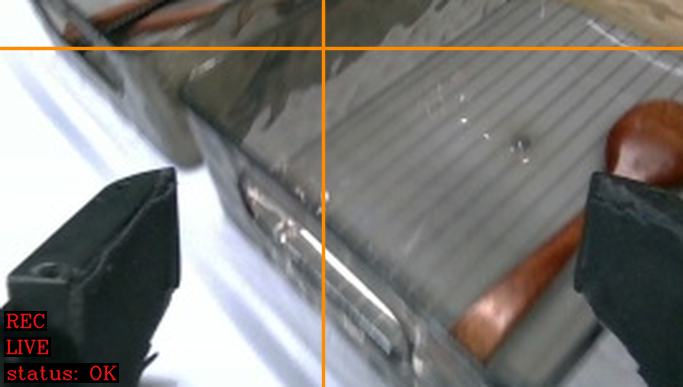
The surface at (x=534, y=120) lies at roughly 27.8 cm from the camera.
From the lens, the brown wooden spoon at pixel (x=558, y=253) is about 22.1 cm away.
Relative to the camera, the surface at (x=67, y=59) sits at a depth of 31.9 cm.
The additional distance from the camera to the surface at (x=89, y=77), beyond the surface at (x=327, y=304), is 9.2 cm.
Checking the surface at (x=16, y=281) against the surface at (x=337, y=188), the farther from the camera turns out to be the surface at (x=337, y=188).
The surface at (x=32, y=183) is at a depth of 27.3 cm.
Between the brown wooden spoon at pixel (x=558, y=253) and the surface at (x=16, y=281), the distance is 20.1 cm.
